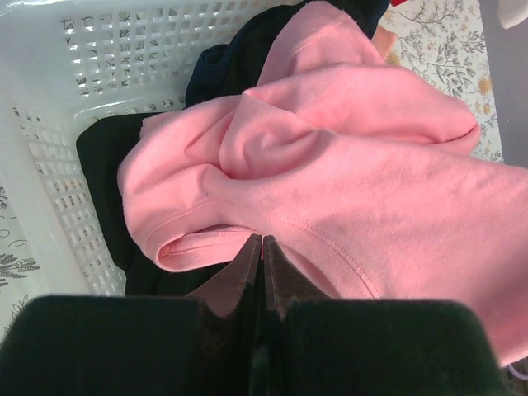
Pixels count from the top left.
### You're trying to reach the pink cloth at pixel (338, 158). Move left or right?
Confirmed: right.

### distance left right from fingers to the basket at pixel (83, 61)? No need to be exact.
For the basket at pixel (83, 61): 12 centimeters left.

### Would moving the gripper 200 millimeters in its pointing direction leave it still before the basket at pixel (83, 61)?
nope

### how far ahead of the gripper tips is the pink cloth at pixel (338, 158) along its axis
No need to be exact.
Close to 4 centimeters.

